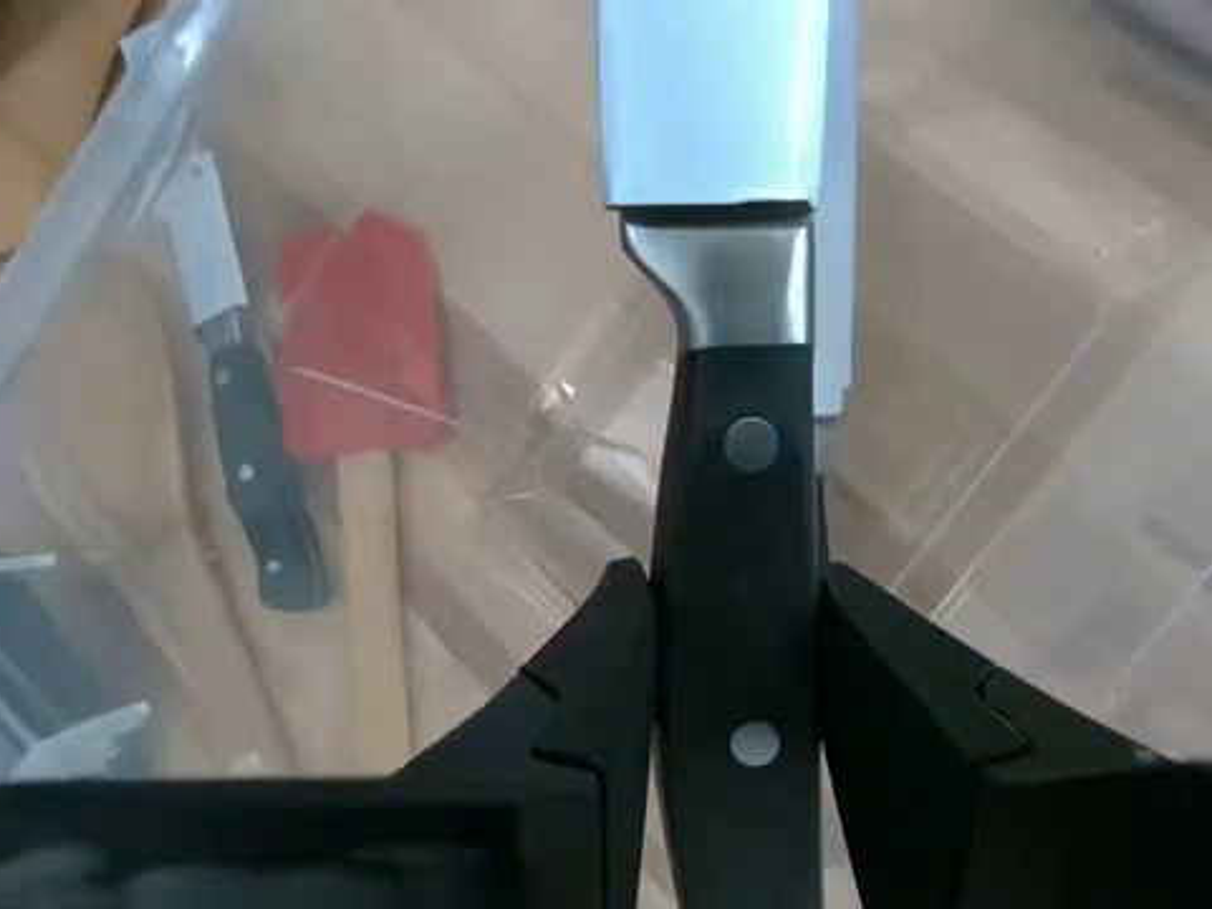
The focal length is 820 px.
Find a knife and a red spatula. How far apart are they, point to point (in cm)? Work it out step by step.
Knife: at (261, 468), depth ≈ 29.6 cm
Red spatula: at (362, 395), depth ≈ 28.7 cm
Offset in the image plane ≈ 4.8 cm
Depth offset = 29.6 - 28.7 = 0.9 cm
Total distance = √(offset in the image plane² + depth offset²) = √(4.8² + 0.9²) = 4.9 cm
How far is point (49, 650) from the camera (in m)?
0.31
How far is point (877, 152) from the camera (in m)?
0.25
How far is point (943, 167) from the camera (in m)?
0.24
